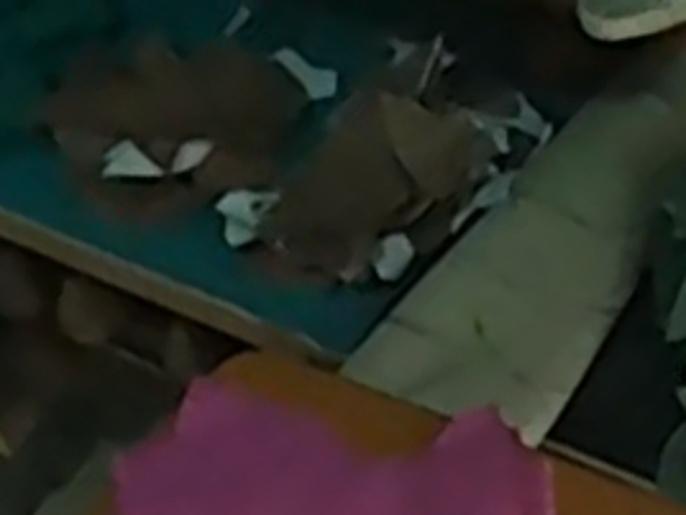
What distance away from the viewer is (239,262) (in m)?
1.095

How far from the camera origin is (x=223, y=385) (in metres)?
0.904

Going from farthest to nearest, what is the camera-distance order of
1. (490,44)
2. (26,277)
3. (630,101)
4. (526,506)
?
(26,277)
(490,44)
(630,101)
(526,506)

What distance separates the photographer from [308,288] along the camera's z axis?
3.549ft

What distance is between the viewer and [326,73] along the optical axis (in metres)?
1.216

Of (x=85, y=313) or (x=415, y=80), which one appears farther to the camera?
(x=85, y=313)

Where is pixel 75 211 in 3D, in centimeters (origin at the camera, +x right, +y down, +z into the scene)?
(-18.4, -3.2, 113.7)

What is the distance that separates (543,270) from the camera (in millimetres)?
995

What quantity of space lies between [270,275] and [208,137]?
0.128m

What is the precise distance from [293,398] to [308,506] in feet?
0.230

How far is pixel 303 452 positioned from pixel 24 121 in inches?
17.74

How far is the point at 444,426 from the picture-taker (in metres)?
0.875

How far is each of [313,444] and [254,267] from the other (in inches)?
9.60

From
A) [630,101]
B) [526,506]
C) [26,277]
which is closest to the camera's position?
[526,506]

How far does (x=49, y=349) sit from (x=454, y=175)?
1.766ft

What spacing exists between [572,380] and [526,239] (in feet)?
0.304

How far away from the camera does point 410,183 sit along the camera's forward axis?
109.3 cm

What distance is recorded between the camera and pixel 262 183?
1.142m

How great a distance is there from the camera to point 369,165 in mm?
1105

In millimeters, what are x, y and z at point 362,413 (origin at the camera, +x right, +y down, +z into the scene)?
(10, 83, 881)

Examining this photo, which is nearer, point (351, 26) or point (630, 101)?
point (630, 101)

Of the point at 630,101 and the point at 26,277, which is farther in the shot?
the point at 26,277

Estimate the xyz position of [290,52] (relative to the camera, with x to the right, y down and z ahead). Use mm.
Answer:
(-39, -154, 1224)
